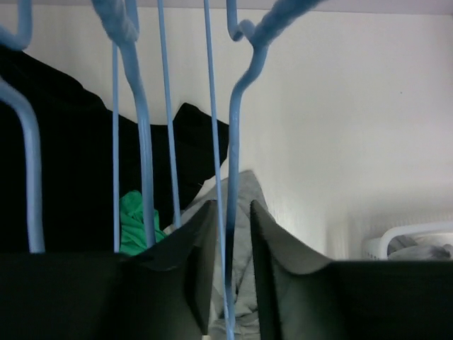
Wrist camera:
**Question:** If the arm reached for the image centre instead of the green garment at (132,246), which way would it be off from the green garment at (132,246), right or left?
**Answer:** Right.

**Question:** If the picture stays fixed, which way must the frame move to put the green garment at (132,246) in the centre, left or right?
**Answer:** Left.

